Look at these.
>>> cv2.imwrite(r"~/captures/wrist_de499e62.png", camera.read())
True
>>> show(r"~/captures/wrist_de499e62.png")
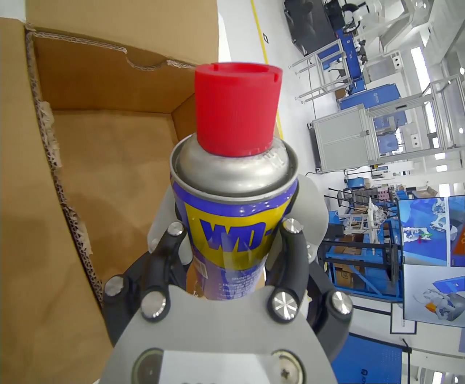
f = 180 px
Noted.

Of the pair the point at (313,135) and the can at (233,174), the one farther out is the point at (313,135).
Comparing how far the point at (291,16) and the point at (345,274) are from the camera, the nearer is the point at (345,274).
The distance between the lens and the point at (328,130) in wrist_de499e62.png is 9.8 ft.
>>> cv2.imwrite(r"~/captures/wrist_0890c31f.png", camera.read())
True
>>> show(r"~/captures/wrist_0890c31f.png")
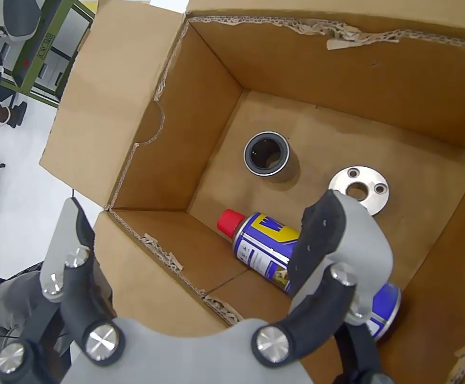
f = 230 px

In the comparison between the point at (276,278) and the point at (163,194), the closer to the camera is the point at (276,278).
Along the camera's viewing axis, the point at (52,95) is 4.8 ft out.
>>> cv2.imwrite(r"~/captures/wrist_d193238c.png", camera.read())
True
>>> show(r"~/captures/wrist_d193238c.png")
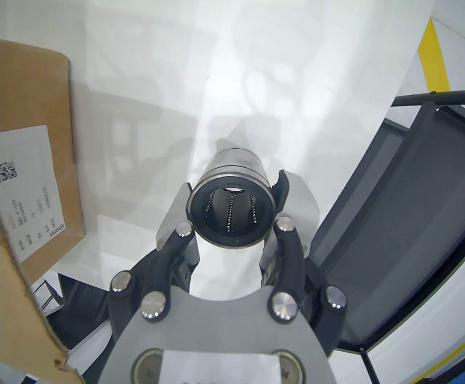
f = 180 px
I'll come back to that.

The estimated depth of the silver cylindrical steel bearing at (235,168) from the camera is 0.3 ft.
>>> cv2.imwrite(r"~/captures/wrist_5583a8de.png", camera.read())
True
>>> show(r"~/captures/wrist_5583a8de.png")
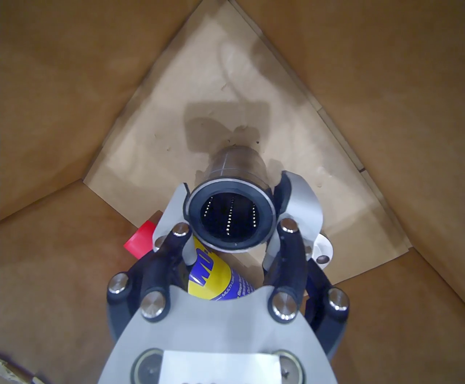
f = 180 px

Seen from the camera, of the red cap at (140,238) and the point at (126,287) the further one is the red cap at (140,238).
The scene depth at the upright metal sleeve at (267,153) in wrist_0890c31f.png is 1.0 ft.
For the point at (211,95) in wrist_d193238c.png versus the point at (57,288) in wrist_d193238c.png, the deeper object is the point at (57,288) in wrist_d193238c.png.
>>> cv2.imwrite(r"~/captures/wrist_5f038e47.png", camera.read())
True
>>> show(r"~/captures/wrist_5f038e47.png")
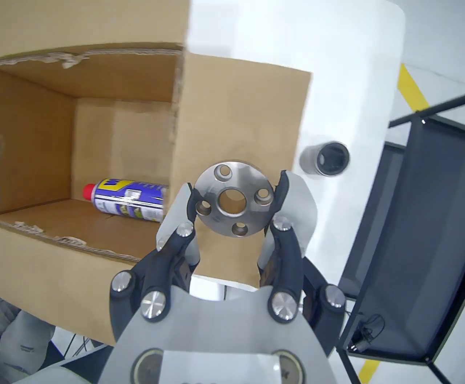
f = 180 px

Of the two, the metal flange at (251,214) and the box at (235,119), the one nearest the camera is the metal flange.
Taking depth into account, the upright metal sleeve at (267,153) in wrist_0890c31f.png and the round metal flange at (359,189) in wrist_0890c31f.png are 0.4 ft apart.
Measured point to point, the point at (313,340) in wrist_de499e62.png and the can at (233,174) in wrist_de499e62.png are 0.2 ft apart.
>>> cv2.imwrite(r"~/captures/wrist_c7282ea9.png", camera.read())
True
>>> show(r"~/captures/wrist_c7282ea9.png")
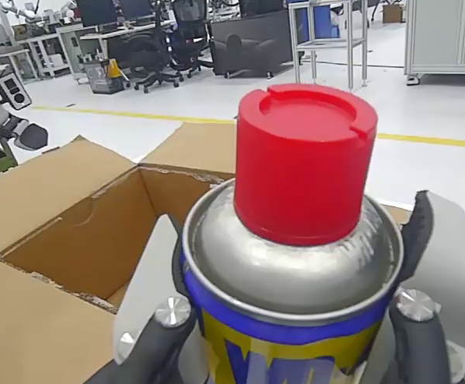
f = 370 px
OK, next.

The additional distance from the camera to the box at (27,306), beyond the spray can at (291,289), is 0.8 ft.
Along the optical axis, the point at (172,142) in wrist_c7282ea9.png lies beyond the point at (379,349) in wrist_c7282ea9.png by 1.7 ft.
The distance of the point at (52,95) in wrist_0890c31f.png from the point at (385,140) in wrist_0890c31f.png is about 6.7 ft.
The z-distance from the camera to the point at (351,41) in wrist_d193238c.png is 0.4 ft.
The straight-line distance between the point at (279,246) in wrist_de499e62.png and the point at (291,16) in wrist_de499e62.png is 15.4 ft.
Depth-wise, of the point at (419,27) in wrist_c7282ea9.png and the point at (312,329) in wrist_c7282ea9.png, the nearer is the point at (312,329) in wrist_c7282ea9.png.
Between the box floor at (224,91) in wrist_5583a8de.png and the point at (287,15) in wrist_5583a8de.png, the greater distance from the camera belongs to the box floor at (224,91) in wrist_5583a8de.png.
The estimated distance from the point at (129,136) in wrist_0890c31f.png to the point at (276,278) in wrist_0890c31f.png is 0.7 ft.
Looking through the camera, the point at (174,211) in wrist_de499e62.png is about 0.3 ft away.
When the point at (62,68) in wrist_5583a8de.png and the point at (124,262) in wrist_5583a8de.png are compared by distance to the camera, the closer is the point at (62,68) in wrist_5583a8de.png.
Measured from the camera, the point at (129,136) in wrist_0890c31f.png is 0.7 ft away.
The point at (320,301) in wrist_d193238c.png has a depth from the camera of 0.2 ft.
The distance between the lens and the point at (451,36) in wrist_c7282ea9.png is 9.8 ft.
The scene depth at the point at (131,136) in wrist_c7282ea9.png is 11.5 ft.
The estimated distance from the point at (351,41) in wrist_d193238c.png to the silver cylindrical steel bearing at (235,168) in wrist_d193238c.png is 0.5 ft.
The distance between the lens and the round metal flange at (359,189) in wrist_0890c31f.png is 0.9 ft.
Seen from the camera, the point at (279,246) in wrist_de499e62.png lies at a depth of 0.3 ft.
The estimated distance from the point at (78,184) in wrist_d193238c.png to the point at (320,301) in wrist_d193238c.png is 0.9 ft.
